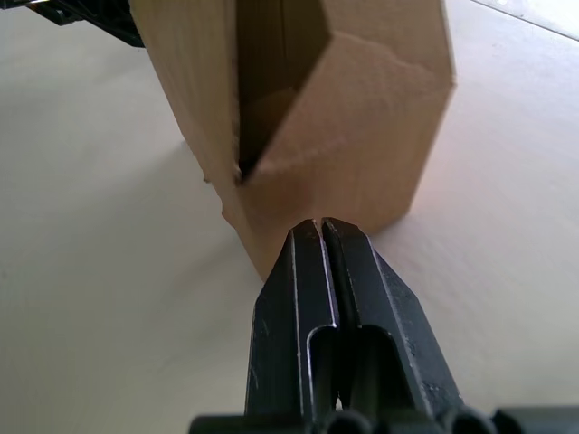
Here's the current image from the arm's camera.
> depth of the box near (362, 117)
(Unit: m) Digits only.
0.087
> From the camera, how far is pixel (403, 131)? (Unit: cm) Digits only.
9.8
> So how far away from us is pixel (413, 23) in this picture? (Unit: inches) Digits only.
3.2
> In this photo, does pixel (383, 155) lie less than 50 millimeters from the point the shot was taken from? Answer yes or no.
no
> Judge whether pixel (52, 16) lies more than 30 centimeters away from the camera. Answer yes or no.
no
